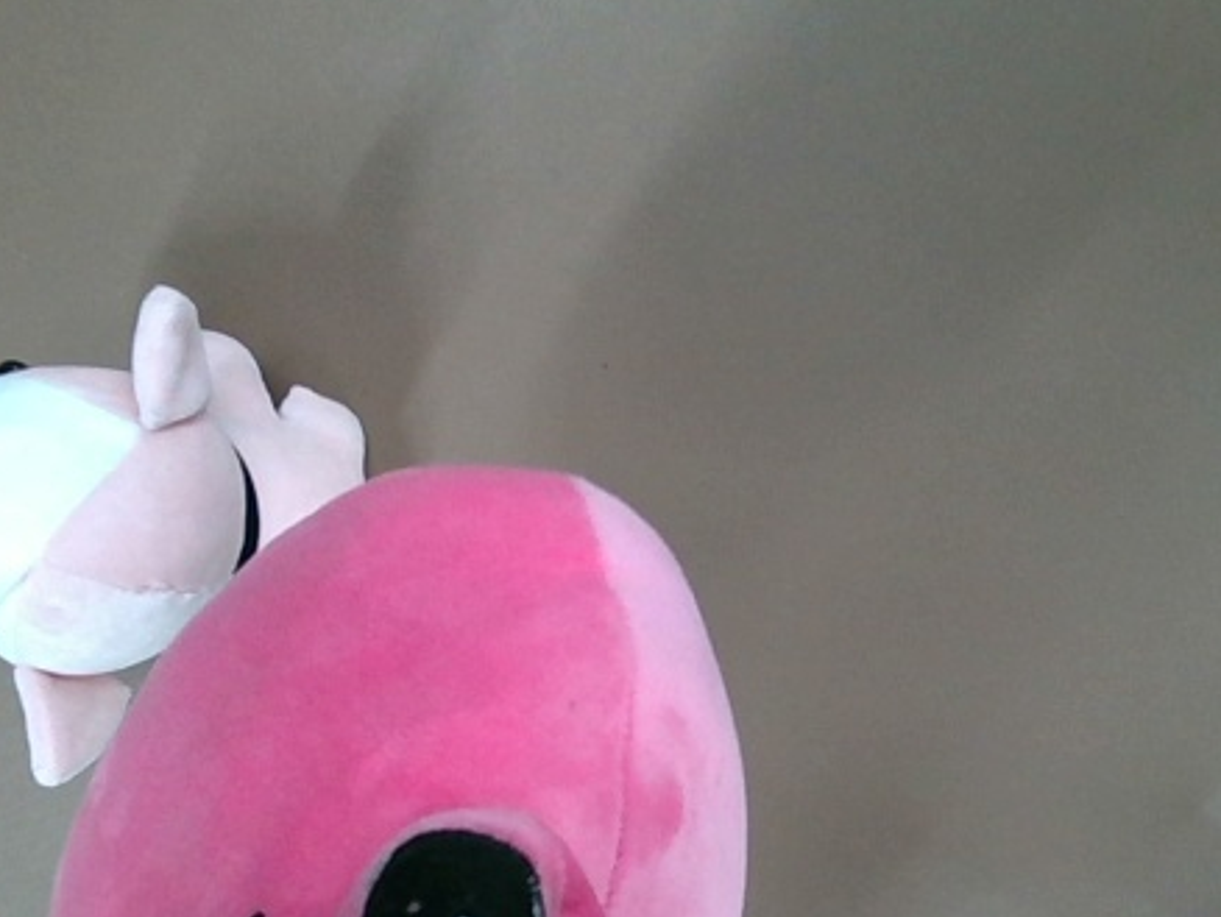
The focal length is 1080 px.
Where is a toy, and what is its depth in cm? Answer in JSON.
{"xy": [427, 765], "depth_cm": 16.5}
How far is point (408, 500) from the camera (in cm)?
20.0
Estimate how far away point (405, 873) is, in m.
0.141
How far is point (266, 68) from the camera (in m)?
0.436
